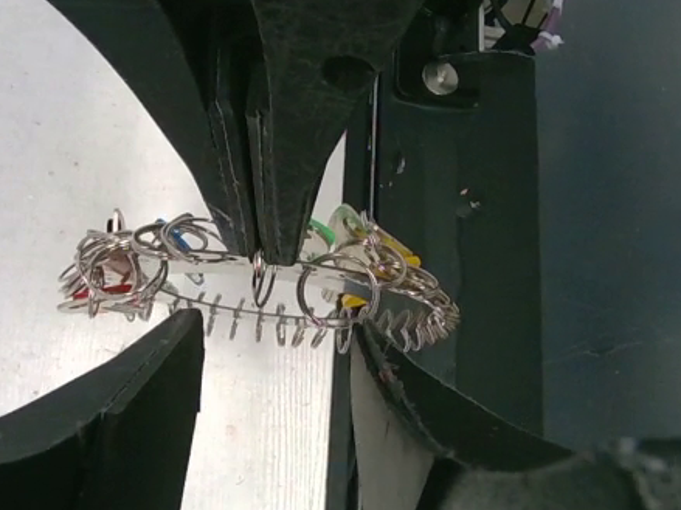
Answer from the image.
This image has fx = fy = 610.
[request] What distance is the surface at (553, 19) from the camera at?
[reply] approximately 539 millimetres
[request] Give the 3D distance separating the surface at (633, 267) and the surface at (553, 19).
[reply] approximately 222 millimetres
[request] quick q: the surface at (477, 25) farther from cam than the surface at (89, 388)? Answer yes or no.
[reply] yes
[request] Find the depth of the surface at (604, 348).
[reply] approximately 489 millimetres
[request] What's the range from the camera to the surface at (633, 267)?
[reply] approximately 512 millimetres
[request] Which of these two is further from the camera: the surface at (213, 175), the surface at (19, 371)?
[reply] the surface at (19, 371)
